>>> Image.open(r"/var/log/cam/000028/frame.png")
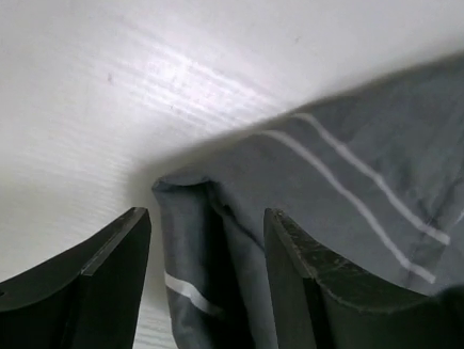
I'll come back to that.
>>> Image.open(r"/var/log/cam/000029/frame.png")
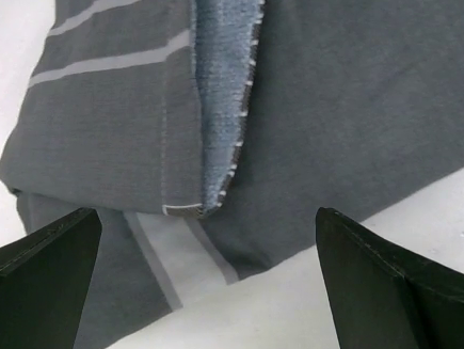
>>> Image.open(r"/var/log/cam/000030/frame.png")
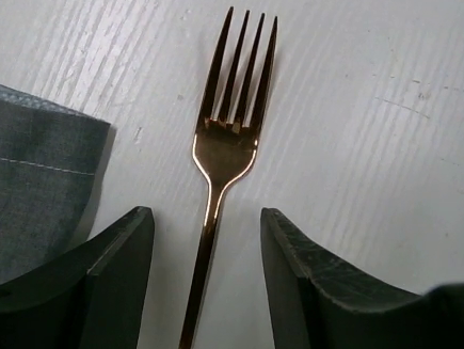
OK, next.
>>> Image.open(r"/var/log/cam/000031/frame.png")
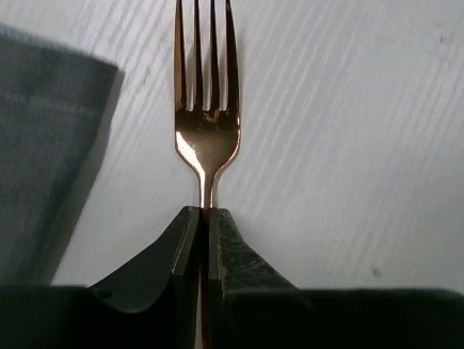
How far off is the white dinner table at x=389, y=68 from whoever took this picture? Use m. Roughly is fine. roughly 0.15 meters
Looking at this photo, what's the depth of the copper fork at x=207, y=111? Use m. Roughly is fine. roughly 0.15 meters
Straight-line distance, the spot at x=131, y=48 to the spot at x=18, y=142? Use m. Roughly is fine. roughly 0.05 meters
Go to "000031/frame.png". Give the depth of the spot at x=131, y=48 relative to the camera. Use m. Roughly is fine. roughly 0.15 meters
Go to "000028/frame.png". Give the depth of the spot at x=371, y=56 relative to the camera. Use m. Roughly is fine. roughly 0.30 meters
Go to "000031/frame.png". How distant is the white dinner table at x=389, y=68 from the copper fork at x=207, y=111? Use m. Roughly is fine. roughly 0.07 meters
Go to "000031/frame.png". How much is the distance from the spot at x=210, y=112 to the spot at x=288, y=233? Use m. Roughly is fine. roughly 0.05 meters
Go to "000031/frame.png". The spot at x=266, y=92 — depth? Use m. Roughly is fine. roughly 0.15 meters
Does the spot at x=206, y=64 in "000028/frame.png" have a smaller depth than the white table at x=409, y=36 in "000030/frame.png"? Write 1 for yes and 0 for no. 0
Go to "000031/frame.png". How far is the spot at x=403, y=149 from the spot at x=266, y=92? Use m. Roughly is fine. roughly 0.05 meters
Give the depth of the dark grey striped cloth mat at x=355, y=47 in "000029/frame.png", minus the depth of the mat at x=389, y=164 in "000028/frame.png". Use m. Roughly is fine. -0.09 meters
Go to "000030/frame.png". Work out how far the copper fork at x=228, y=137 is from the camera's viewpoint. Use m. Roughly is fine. roughly 0.15 meters
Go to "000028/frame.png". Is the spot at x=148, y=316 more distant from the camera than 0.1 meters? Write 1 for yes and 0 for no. 1
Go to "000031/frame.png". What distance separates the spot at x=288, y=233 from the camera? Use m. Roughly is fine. roughly 0.15 meters
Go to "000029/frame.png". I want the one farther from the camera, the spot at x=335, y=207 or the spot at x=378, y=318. the spot at x=335, y=207
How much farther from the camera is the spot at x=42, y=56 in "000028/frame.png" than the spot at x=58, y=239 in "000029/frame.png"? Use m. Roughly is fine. 0.08 meters
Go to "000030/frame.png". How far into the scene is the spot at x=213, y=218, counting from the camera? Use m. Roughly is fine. roughly 0.15 meters
